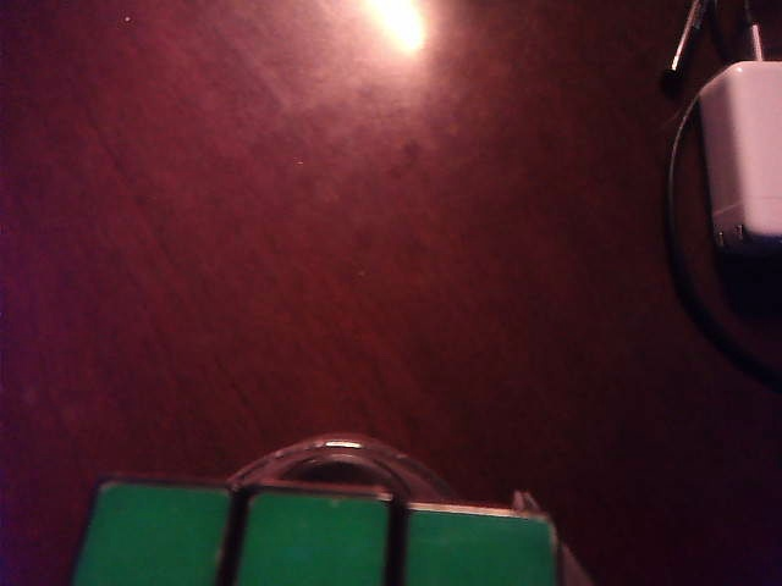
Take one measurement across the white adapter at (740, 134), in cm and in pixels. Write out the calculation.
Physical span ≈ 8.0 cm
Endpoints: (740, 62), (740, 253)
Span in pixels = 253 - 62 = 191 px
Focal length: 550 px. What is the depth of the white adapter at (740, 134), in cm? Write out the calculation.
Depth = focal length * physical span / span in pixels = 550 * 8.0 / 191 = 23.0 cm
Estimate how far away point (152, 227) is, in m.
0.230
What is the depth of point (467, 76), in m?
0.256
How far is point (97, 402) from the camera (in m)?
0.214
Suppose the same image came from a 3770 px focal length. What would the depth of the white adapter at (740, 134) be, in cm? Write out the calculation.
Depth = focal length * physical span / span in pixels = 3770 * 8.0 / 191 = 157.9 cm
